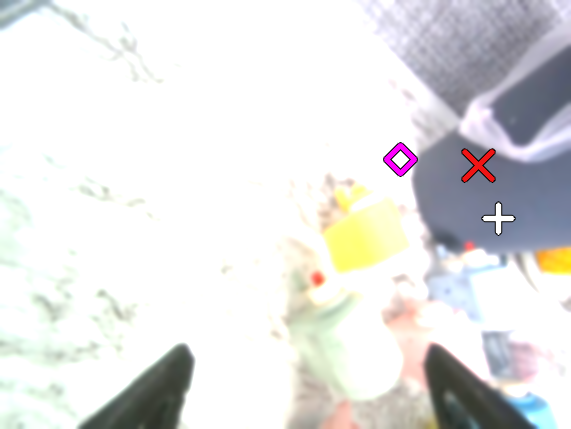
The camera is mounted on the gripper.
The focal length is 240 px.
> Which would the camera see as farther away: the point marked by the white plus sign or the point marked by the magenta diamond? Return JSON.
{"result": "point marked by the magenta diamond"}
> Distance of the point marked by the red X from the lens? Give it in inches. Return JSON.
{"result_in": 10.4}
